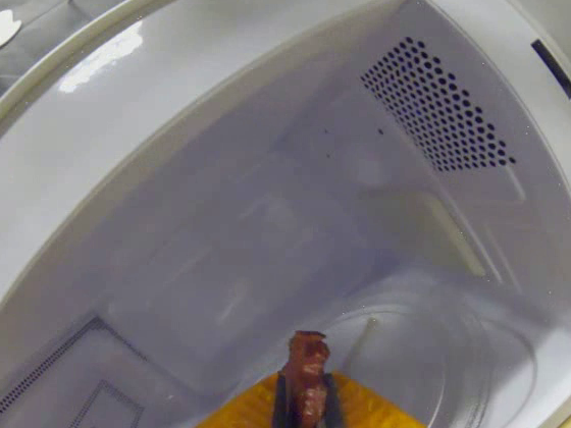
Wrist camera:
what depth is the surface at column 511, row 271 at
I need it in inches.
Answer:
Roughly 5.5 in.
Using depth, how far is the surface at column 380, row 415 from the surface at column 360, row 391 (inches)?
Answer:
Roughly 0.8 in.
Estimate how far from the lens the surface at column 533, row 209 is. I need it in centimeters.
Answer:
Roughly 10.2 cm.
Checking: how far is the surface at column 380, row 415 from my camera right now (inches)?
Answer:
Roughly 3.5 in.
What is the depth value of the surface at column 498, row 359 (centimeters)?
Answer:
Roughly 14.2 cm.
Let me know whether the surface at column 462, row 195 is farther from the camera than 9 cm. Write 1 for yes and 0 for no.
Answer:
1
